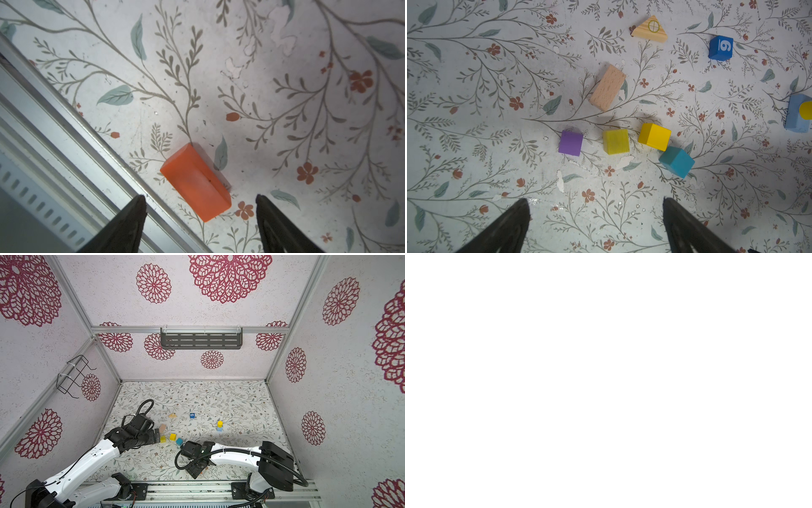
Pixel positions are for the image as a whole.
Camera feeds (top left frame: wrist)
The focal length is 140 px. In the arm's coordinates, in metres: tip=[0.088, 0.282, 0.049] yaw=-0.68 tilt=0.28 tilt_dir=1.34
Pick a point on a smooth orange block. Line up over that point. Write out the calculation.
Smooth orange block: pixel (195, 183)
Spot straight below the gripper: (202, 184)
Error right in the image ≈ -0.006 m
Error up in the image ≈ 0.001 m
Image right, in the arm's axes = (cos(yaw), sin(yaw)) = (cos(-0.68), sin(-0.68)) = (0.778, -0.629)
Image up, in the arm's axes = (-sin(yaw), cos(yaw)) = (0.629, 0.778)
Move = error right × image right + error up × image up = -0.006 × (0.778, -0.629) + 0.001 × (0.629, 0.778) = (-0.004, 0.005) m
New position = tip + move = (0.088, 0.282) + (-0.004, 0.005) = (0.084, 0.287) m
Length of the move = √((-0.004)² + 0.005²) = 0.006 m
Lined up before moving (within 0.02 m)? 0.006 < 0.02, so yes
